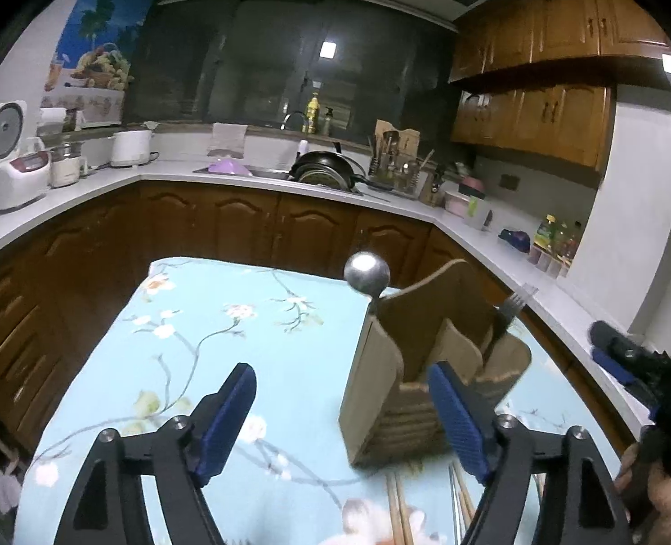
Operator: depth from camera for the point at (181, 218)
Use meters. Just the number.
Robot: 1.122
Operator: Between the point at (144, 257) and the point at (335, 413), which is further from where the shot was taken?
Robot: point at (144, 257)
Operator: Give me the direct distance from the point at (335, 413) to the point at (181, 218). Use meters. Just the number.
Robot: 1.182
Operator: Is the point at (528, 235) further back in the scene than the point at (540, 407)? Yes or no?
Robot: Yes
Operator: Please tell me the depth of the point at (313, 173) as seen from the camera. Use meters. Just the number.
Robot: 1.204
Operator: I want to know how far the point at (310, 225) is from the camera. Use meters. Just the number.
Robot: 1.205
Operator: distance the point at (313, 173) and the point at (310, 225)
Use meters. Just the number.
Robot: 0.240
